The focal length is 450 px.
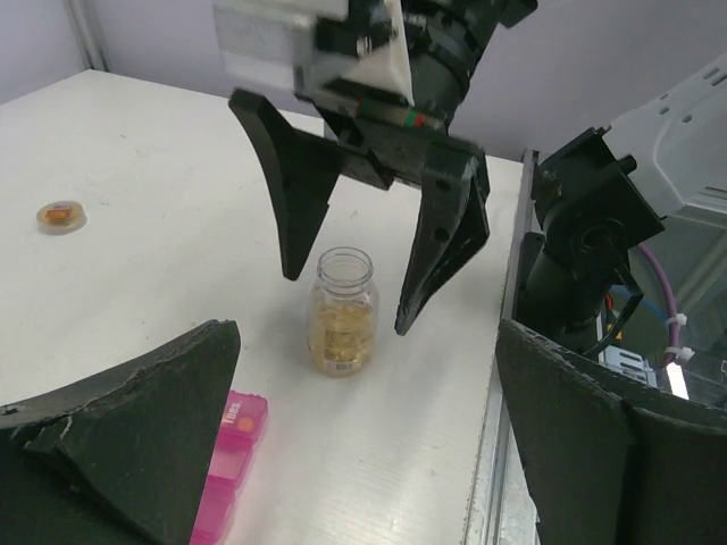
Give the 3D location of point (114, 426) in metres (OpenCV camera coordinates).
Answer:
(-0.045, 0.027, 0.079)

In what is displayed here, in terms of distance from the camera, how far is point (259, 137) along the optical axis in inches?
9.13

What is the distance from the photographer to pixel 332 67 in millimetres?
153

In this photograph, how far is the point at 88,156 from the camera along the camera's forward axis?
0.530m

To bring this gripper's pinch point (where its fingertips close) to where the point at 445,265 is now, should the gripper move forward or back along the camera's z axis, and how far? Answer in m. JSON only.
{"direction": "forward", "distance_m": 0.107}

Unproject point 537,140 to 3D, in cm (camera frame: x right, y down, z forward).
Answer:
(24.3, -19.1, 61.8)

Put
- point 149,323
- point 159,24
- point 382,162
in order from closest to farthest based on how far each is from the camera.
1. point 382,162
2. point 149,323
3. point 159,24

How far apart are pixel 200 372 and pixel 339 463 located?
7.56 inches

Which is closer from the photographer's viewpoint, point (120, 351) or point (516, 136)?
point (120, 351)

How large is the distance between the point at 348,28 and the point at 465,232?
12.9 cm

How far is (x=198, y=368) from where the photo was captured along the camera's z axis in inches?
4.63

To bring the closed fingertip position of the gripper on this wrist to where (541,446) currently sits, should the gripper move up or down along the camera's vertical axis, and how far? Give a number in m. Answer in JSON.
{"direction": "down", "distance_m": 0.024}

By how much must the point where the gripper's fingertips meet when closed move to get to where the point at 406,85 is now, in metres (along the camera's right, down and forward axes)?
(0.018, -0.100, 0.041)

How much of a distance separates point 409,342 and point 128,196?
1.117 ft

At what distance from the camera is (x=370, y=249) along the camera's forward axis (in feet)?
1.445

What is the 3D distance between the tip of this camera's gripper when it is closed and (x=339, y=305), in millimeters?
140

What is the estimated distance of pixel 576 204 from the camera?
297mm

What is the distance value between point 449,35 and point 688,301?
1.211ft

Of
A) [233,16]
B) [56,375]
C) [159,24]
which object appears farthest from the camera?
[159,24]

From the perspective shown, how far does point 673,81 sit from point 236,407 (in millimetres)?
599

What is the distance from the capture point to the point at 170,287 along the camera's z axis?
1.260 feet

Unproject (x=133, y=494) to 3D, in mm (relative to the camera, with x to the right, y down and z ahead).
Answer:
(-45, 43, 86)

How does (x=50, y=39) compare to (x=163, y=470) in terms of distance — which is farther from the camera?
(x=50, y=39)

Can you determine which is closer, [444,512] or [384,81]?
[384,81]

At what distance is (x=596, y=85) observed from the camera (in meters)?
0.553

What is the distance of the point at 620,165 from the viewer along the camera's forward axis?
284mm

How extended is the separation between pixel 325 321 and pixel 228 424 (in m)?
0.087
